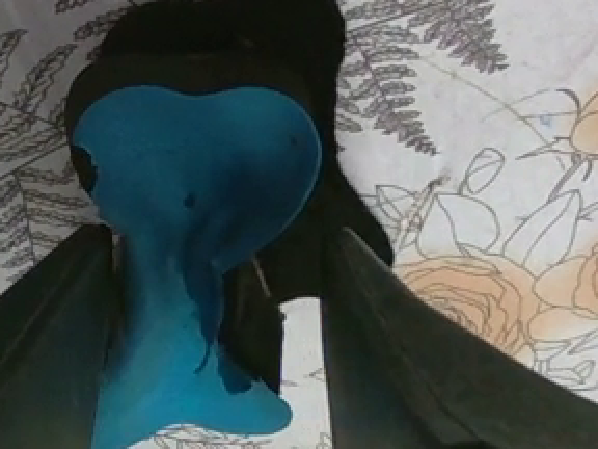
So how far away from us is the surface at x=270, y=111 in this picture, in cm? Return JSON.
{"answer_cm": 12.3}
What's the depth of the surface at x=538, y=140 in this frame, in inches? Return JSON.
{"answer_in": 6.1}
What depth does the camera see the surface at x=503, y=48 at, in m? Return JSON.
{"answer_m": 0.142}
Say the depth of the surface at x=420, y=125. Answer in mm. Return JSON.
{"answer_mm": 151}
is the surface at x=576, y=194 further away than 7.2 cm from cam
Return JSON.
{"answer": true}
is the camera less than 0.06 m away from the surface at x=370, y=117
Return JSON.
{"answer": false}
